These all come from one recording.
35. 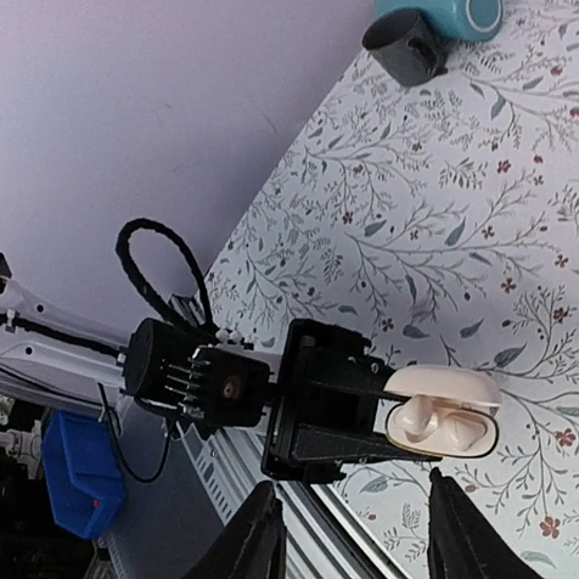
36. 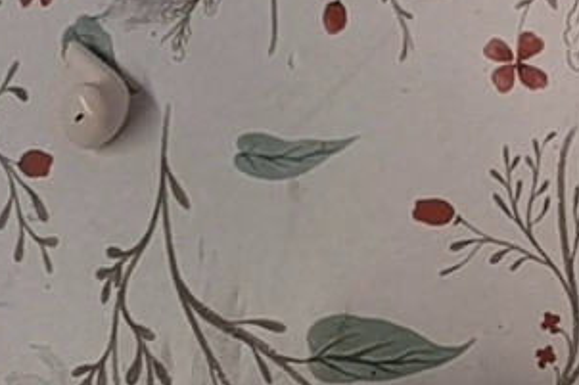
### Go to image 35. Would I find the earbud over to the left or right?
right

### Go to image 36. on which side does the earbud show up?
left

